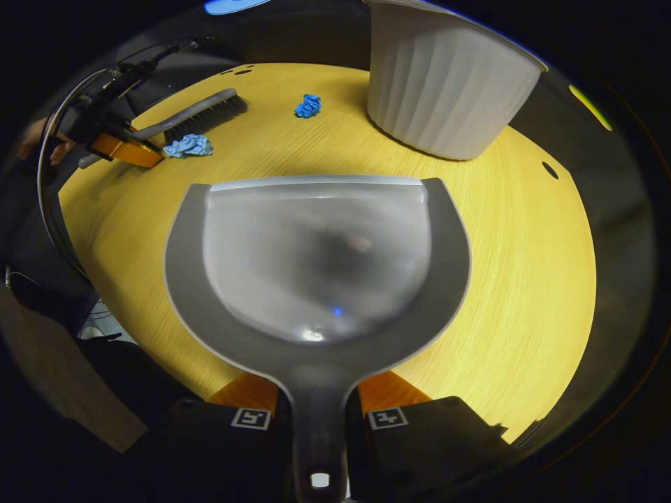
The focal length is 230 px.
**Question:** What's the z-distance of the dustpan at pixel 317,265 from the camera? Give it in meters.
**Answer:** roughly 0.154 m

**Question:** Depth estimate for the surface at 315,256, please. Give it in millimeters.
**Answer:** roughly 156 mm

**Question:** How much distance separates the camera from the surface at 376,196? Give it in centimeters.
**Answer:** roughly 16.5 cm

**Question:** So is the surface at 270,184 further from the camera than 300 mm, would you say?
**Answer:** no

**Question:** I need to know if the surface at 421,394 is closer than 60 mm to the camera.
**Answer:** no

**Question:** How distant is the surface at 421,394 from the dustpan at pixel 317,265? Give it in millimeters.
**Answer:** roughly 114 mm

